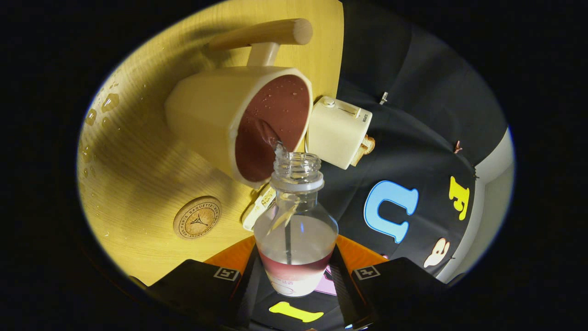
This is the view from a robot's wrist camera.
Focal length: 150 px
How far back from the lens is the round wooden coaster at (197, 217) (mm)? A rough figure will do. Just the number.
170
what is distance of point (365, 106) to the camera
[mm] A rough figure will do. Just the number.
831
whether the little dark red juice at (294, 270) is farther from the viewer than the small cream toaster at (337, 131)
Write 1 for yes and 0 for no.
0
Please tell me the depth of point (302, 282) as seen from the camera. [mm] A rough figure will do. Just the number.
101
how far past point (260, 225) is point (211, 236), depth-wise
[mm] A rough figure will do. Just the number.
125
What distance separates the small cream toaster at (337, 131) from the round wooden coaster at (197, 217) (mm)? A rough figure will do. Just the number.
355
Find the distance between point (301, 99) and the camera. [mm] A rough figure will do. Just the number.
93
